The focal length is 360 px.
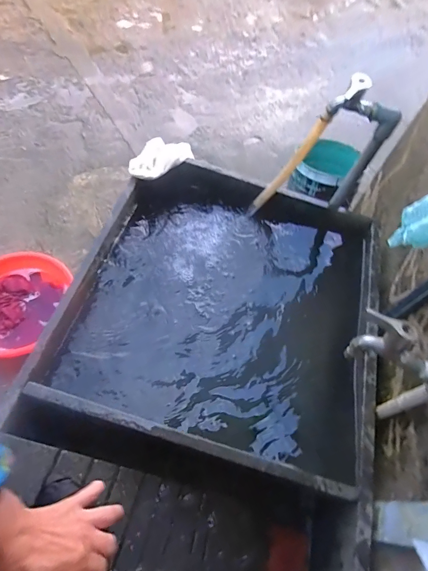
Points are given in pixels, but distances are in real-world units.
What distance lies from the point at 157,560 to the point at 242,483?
0.542 ft

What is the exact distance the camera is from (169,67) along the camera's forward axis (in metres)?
2.062

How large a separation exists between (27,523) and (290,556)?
0.451 m

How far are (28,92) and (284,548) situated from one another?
2.090m

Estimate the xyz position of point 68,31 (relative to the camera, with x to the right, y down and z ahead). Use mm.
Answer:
(-831, -1443, 2055)

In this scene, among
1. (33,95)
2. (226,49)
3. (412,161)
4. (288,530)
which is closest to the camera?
(288,530)

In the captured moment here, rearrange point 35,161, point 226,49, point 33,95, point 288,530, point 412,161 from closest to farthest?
point 288,530, point 412,161, point 35,161, point 33,95, point 226,49

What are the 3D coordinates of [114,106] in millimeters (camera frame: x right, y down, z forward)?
(-493, -887, 1795)

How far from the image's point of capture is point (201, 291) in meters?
0.697

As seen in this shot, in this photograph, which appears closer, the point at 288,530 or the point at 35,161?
the point at 288,530

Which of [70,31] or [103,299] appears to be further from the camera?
[70,31]

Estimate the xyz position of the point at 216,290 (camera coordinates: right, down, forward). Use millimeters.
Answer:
(5, 11, 701)

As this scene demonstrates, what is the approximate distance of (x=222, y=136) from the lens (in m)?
1.787

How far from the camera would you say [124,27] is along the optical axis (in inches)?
84.62

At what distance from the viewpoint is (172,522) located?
53.5cm

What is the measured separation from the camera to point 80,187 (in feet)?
5.041

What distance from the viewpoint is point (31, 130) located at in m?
1.678

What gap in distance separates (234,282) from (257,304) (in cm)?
6.3

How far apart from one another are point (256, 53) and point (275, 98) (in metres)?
0.385

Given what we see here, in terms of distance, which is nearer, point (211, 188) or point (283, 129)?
point (211, 188)

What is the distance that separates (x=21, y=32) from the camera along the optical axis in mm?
1963

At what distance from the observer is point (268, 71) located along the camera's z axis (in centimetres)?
202.6

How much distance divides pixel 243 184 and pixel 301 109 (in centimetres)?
133.4
